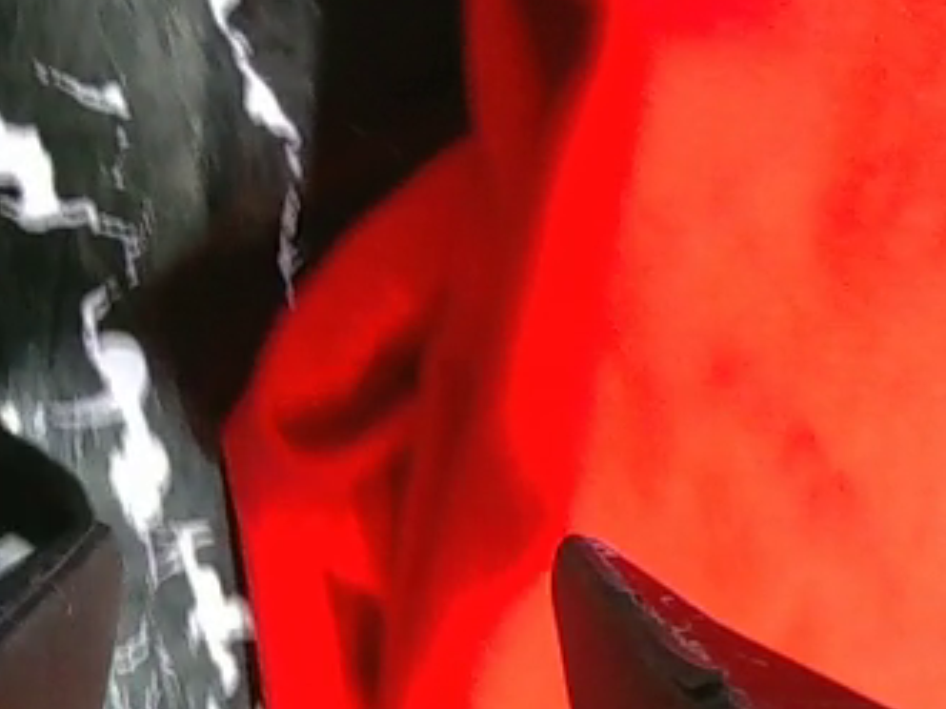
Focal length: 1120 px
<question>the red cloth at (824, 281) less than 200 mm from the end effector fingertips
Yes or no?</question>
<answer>yes</answer>
